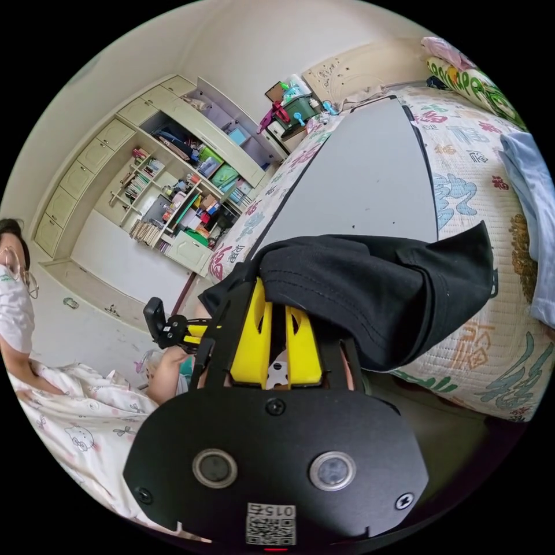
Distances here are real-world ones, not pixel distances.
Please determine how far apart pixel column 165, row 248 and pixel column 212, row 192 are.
128.8 centimeters.
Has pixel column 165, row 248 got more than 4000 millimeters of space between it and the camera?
No.
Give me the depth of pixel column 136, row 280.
260.6 centimeters.
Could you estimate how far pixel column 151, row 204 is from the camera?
236.2 centimeters.
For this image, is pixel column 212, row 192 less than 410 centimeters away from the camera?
Yes.
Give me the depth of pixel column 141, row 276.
266.3 centimeters.
